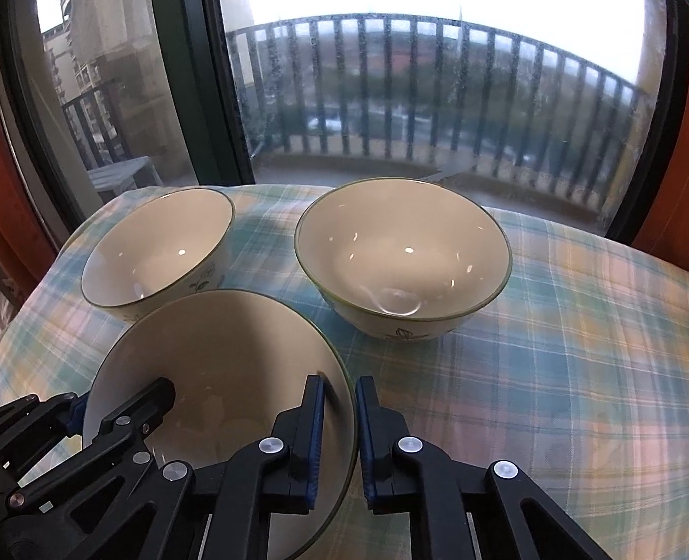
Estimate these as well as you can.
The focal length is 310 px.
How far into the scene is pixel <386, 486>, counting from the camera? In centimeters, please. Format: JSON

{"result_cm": 6.4}

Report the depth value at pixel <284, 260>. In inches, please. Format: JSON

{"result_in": 10.1}

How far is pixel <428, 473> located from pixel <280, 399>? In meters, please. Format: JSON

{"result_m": 0.093}

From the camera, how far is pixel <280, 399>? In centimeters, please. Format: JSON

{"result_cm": 13.9}

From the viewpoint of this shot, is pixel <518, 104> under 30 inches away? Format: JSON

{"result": true}

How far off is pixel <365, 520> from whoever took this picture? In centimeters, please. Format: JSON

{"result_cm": 12.4}

